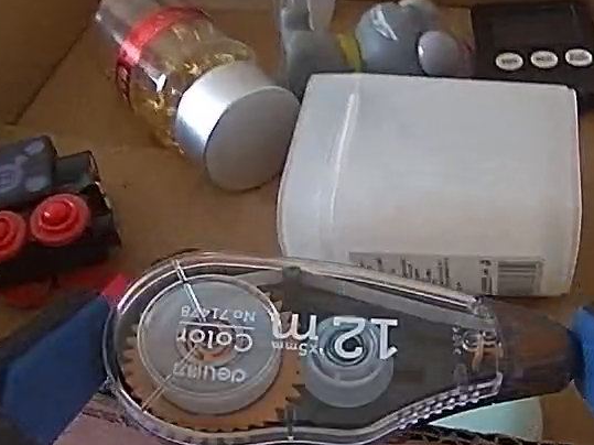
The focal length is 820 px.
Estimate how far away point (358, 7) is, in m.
0.374
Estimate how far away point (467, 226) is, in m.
0.219
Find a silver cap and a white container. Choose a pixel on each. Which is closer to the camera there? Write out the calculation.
Silver cap: pixel (234, 119), depth: about 26.1 cm
White container: pixel (429, 178), depth: about 22.4 cm
Comparison: 22.4 < 26.1
Closer: white container
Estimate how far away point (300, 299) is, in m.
0.126
